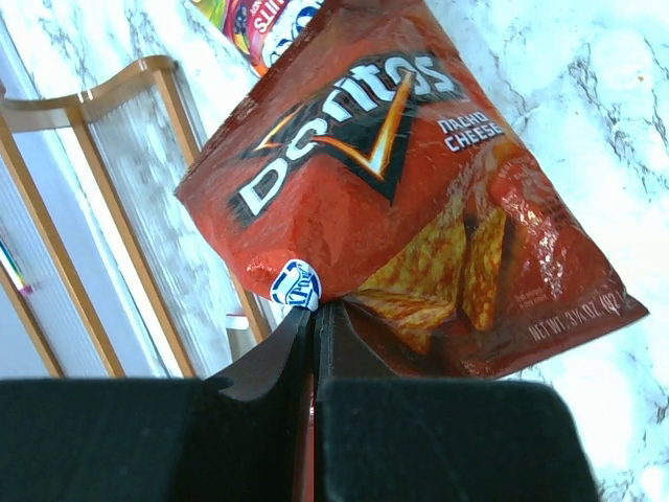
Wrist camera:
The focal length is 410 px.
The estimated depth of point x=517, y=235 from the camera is 0.18 meters.
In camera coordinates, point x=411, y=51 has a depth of 0.19 meters.
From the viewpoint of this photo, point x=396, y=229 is 0.14 meters away.
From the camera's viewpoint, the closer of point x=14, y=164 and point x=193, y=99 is point x=14, y=164.
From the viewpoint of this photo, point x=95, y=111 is 0.45 meters away.
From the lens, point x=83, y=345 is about 0.38 meters away.
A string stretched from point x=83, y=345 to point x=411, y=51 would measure 0.37 meters.
